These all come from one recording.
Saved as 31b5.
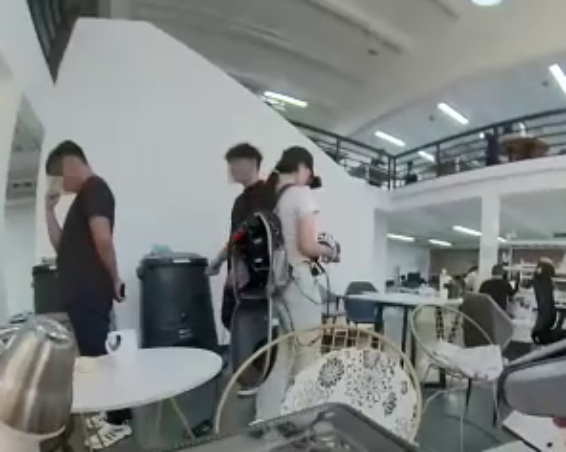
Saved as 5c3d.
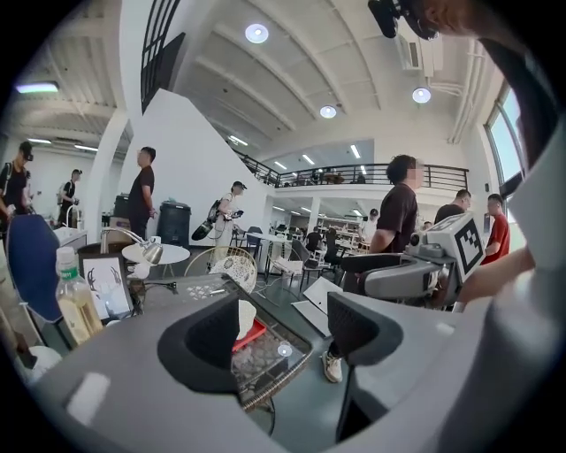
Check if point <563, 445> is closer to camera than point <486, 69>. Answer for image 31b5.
yes

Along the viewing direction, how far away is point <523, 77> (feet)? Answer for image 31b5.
approximately 14.1 feet

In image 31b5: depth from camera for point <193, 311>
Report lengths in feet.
approximately 7.9 feet

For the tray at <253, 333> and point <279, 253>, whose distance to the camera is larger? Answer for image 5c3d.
point <279, 253>

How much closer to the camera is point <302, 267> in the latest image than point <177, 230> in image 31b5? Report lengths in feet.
3.7 feet

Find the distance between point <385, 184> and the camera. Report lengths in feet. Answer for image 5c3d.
approximately 11.1 feet

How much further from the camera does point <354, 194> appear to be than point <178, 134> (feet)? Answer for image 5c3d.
approximately 6.1 feet

